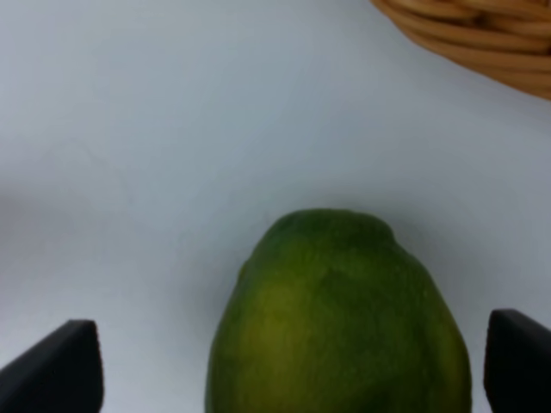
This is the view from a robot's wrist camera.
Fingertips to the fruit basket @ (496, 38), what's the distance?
Roughly 83 mm
